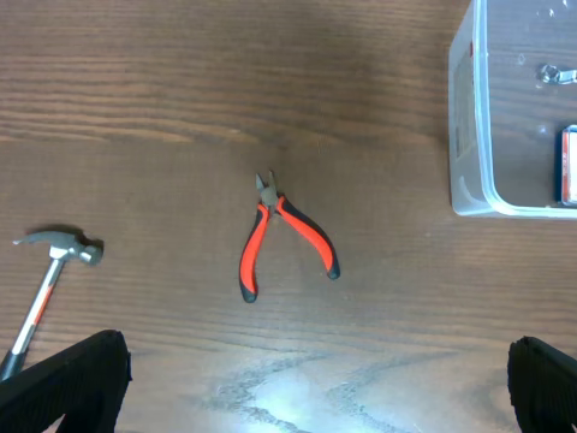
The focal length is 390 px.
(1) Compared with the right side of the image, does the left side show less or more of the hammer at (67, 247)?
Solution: more
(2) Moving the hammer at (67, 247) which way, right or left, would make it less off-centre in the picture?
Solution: right
